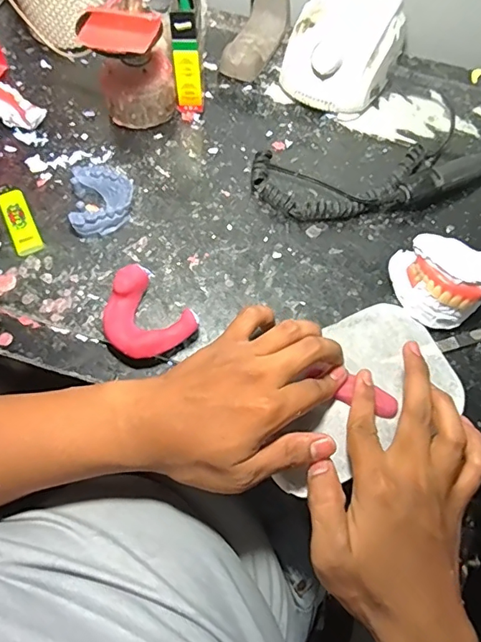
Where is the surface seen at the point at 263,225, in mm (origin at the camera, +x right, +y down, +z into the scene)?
(22, -91, 462)

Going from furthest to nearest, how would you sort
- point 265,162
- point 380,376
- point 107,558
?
point 265,162 > point 380,376 > point 107,558

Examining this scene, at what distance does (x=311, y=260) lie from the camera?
17.64 inches

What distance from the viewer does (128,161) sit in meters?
0.49

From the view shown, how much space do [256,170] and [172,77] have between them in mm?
127

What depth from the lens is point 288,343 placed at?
347 millimetres

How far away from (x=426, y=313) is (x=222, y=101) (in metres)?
0.32

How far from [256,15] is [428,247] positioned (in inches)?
14.77

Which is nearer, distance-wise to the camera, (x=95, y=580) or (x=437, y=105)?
(x=95, y=580)

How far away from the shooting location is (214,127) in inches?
20.13

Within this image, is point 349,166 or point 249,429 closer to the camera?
point 249,429

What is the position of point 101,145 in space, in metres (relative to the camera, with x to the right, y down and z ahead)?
(-0.139, -0.177, 0.494)

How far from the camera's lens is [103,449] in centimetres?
32.2

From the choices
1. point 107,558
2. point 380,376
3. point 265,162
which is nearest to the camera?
point 107,558

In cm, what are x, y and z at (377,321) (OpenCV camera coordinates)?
(11.6, 0.0, 41.6)

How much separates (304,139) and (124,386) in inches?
12.77

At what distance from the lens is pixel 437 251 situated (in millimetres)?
402

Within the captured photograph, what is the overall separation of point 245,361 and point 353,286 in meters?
0.15

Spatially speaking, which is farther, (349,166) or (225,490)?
(349,166)

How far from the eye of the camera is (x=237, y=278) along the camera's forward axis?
0.43 m

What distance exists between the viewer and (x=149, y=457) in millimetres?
328

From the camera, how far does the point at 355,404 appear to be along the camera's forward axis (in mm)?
368

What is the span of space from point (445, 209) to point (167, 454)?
1.168 feet
